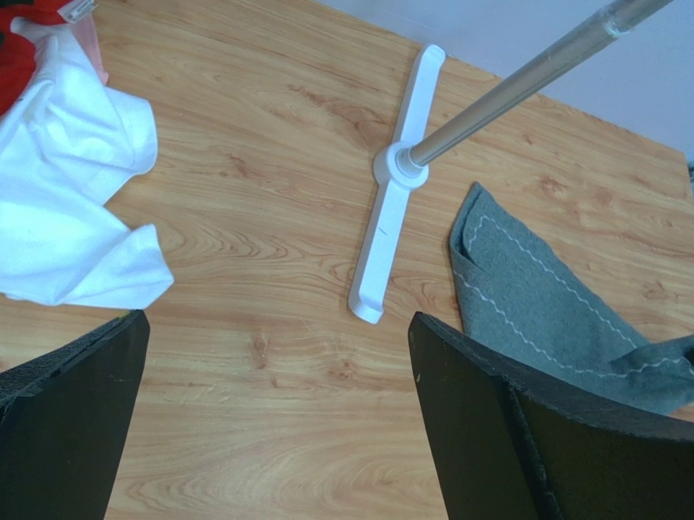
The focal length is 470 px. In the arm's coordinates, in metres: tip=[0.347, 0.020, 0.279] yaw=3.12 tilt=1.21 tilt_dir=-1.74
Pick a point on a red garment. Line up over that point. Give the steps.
Red garment: at (8, 74)
Where the gripper would land: (154, 377)
Offset right in the picture ≈ -0.127 m
Offset up in the picture ≈ 0.182 m
Picture right, in the arm's axes = (cos(yaw), sin(yaw)) = (cos(3.12), sin(3.12)) = (-1.000, 0.022)
Picture up, in the arm's axes = (-sin(yaw), cos(yaw)) = (-0.022, -1.000)
Move = offset right * picture right + offset up * picture up = -0.127 * (-1.000, 0.022) + 0.182 * (-0.022, -1.000) = (0.123, -0.185) m
New position = tip + move = (0.347, 0.020) + (0.123, -0.185) = (0.470, -0.165) m
Length of the move = sqrt(0.123^2 + (-0.185)^2) = 0.222 m
Lined up before moving (within 0.02 m)? 0.222 >= 0.02, so no
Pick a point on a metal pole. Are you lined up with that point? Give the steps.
Metal pole: at (609, 24)
Where the gripper would land: (154, 377)
Offset right in the picture ≈ 0.235 m
Offset up in the picture ≈ 0.219 m
Picture right, in the arm's axes = (cos(yaw), sin(yaw)) = (cos(3.12), sin(3.12)) = (-1.000, 0.022)
Picture up, in the arm's axes = (-sin(yaw), cos(yaw)) = (-0.022, -1.000)
Move = offset right * picture right + offset up * picture up = 0.235 * (-1.000, 0.022) + 0.219 * (-0.022, -1.000) = (-0.240, -0.214) m
New position = tip + move = (0.347, 0.020) + (-0.240, -0.214) = (0.107, -0.194) m
Length of the move = sqrt((-0.240)^2 + (-0.214)^2) = 0.322 m
Lined up (within 0.02 m)? 0.322 >= 0.02, so no
